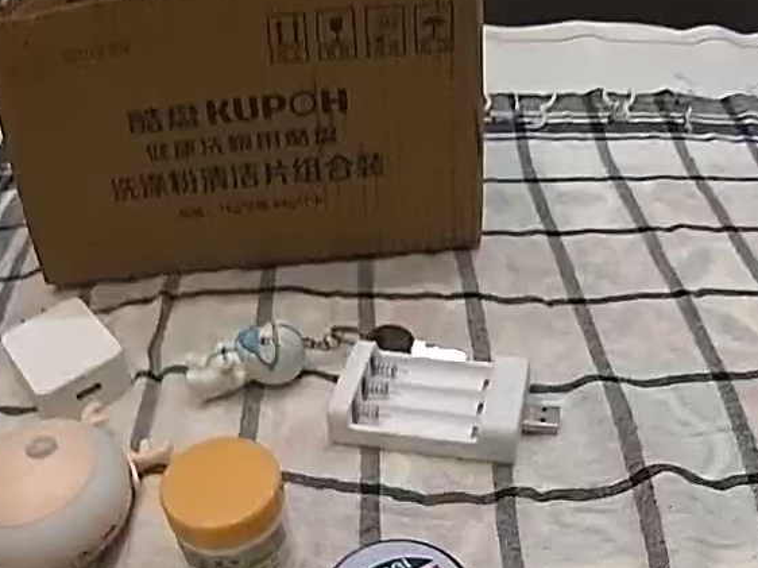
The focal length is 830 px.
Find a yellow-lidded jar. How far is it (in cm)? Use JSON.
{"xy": [220, 497], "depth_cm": 25.6}
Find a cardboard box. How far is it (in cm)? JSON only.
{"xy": [273, 95], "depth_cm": 35.7}
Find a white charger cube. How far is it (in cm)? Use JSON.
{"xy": [70, 362], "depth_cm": 33.9}
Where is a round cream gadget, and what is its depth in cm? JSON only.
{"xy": [47, 497], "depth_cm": 26.8}
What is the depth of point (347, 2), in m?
0.332
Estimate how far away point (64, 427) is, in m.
0.297
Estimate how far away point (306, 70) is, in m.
0.351
